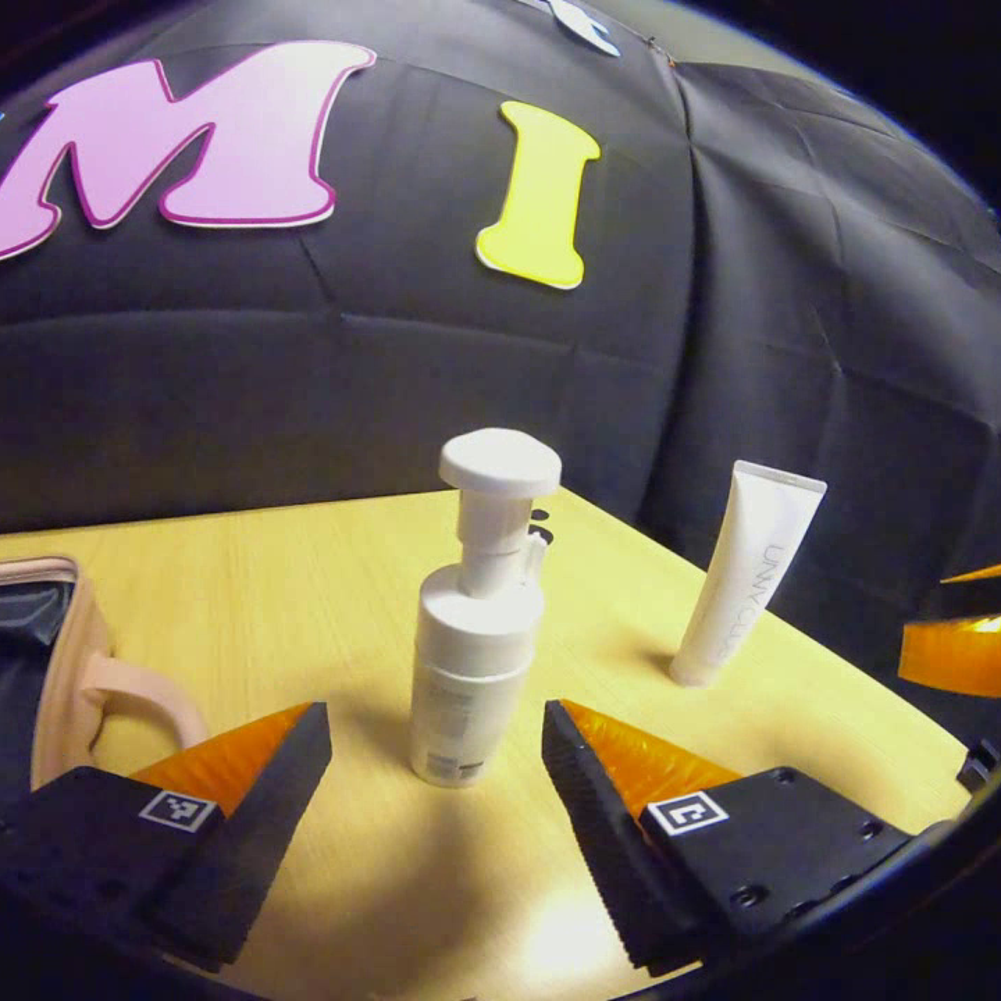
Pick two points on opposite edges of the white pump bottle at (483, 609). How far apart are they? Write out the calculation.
Real span: about 3.8 cm
Edge pixels: (419, 601), (540, 616)
Apparent span = sqrt((540 - 419)^2 + (616 - 601)^2) = 122 px
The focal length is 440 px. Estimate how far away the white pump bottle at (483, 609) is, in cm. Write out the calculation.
Depth = focal length * real span / apparent span = 440 * 3.8 / 122 = 13.7 cm
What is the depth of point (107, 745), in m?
0.162
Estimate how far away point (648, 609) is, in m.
0.345
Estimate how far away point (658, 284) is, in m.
0.500
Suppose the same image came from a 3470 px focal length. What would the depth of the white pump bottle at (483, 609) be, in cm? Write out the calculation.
Depth = focal length * real span / apparent span = 3470 * 3.8 / 122 = 108.1 cm
